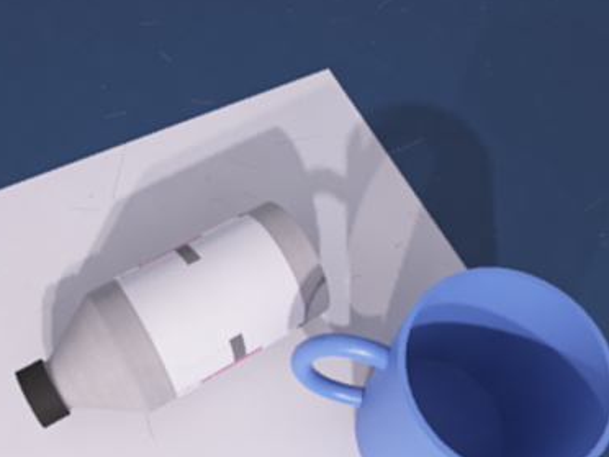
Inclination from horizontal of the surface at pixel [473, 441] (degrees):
0
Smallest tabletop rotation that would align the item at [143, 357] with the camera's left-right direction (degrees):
33
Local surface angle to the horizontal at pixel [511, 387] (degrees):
87
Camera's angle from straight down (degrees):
29
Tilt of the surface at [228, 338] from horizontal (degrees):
55
